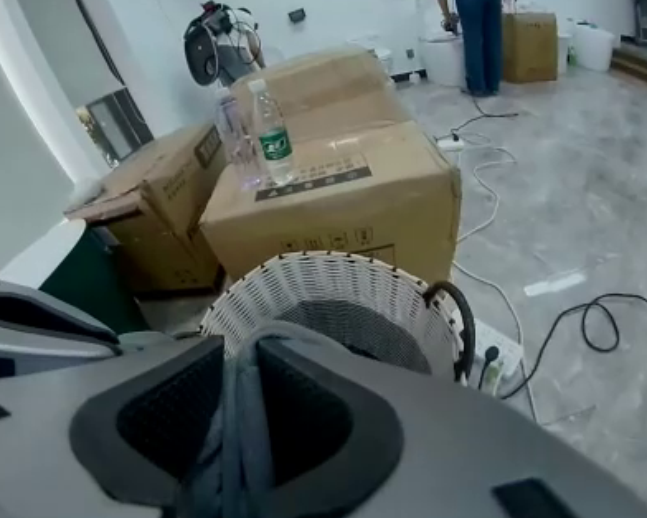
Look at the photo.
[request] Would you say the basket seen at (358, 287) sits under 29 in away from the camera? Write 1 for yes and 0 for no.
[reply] 1
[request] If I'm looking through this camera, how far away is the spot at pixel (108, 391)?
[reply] roughly 1.8 in
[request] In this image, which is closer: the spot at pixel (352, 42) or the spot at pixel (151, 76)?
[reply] the spot at pixel (151, 76)
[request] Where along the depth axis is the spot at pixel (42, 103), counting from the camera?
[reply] roughly 20.6 in
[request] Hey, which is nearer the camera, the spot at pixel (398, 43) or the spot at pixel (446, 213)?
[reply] the spot at pixel (446, 213)
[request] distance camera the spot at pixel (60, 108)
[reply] roughly 23.1 in
